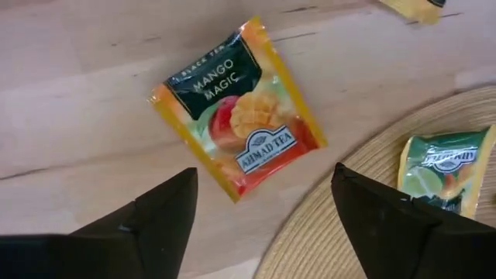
If the orange mango tea sachet @ (238, 107) were nudged slightly to the left from the camera's view, would the orange mango tea sachet @ (238, 107) and the green sachet @ (446, 163) end up closer together or further apart? -> Further apart.
Numbering them 1 and 2 from the right in this photo, which gets number 1, the green sachet @ (446, 163) or the orange mango tea sachet @ (238, 107)? -> The green sachet.
A caption banner slides in from one edge of the photo. From which edge, top or bottom, must it come to cover the orange mango tea sachet @ (238, 107) before the green sachet @ (446, 163)? -> Top.
